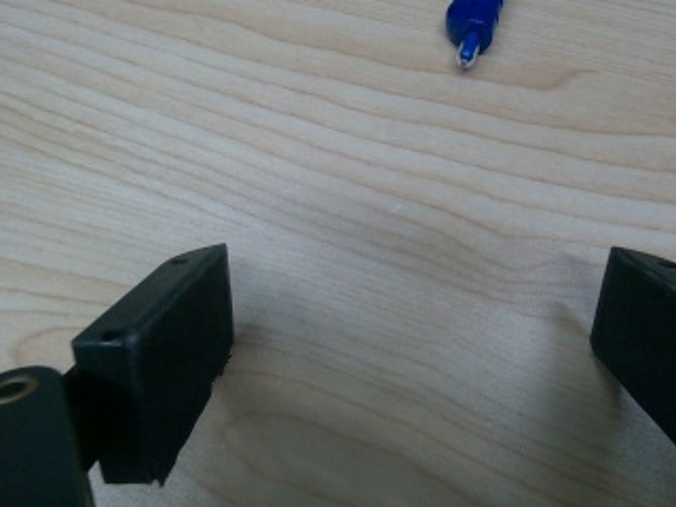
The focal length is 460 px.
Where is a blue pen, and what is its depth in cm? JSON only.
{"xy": [465, 28], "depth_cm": 13.9}
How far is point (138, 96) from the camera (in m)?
0.14
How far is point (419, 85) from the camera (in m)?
0.14
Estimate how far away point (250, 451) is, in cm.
9.6
